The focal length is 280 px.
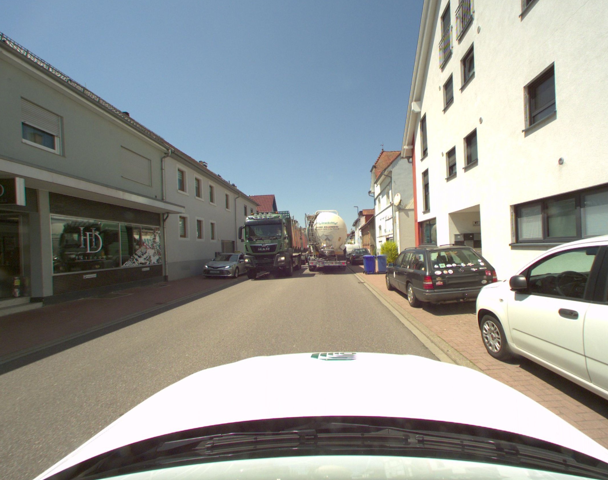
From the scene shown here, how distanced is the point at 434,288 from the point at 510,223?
12.5 ft

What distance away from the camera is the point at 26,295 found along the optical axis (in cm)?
895

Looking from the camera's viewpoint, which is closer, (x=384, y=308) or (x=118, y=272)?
(x=384, y=308)

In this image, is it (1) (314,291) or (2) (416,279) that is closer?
(2) (416,279)

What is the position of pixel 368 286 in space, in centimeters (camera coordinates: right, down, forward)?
(256, 181, 1063)

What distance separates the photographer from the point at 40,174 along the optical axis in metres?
7.87

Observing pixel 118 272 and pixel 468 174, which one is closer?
pixel 468 174

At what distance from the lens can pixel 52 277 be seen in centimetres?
908

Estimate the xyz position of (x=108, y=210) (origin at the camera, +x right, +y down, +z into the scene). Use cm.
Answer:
(-743, -110, 1153)

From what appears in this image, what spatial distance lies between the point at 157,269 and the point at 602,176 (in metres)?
16.0

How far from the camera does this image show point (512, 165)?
717 cm

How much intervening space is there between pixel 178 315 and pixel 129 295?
4.88 m

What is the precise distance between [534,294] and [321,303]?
5467 millimetres

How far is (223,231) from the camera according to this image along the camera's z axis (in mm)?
23022

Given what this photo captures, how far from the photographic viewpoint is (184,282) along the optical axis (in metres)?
14.7

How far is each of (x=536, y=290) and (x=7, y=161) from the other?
1041 centimetres

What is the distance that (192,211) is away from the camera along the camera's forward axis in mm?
17993

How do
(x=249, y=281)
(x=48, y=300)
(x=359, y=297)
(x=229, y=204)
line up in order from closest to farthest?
(x=359, y=297)
(x=48, y=300)
(x=249, y=281)
(x=229, y=204)

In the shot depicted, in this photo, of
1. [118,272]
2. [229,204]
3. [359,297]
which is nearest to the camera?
[359,297]

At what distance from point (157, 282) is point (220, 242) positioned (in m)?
8.33

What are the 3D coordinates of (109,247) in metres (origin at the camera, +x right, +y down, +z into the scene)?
(-9.68, 0.41, 15.01)

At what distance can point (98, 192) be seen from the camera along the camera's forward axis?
9.56 meters

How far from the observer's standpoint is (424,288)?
18.6 ft
